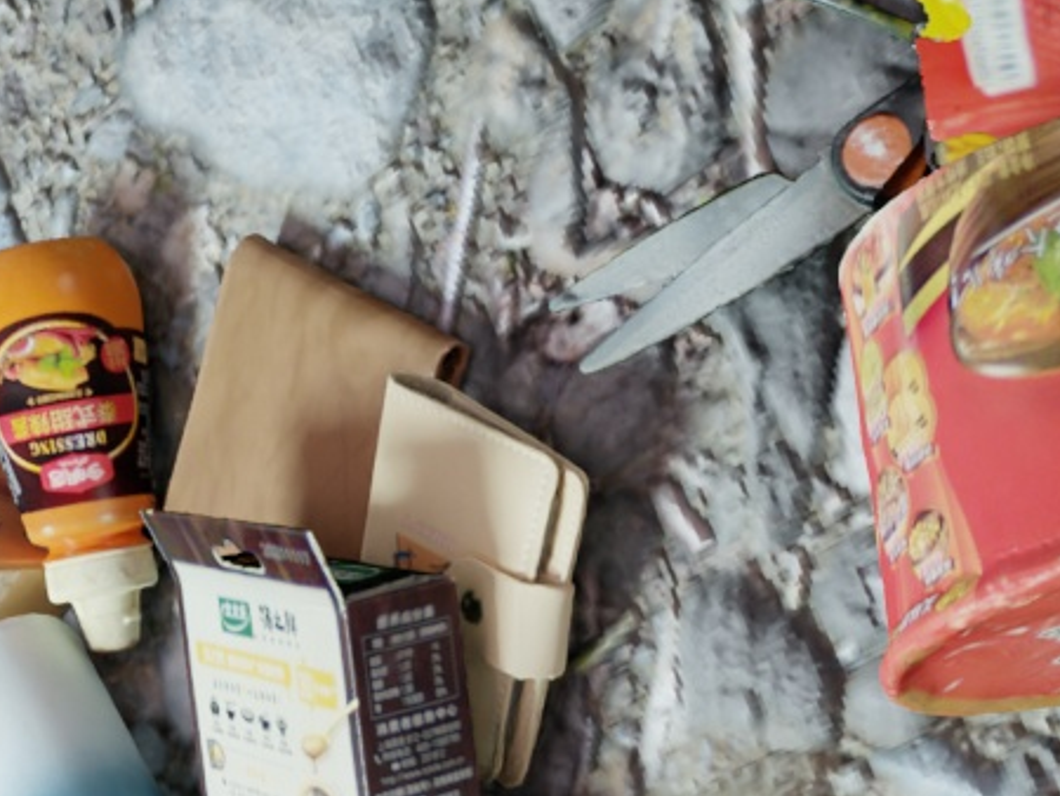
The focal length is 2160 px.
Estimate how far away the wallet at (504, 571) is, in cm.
68.3
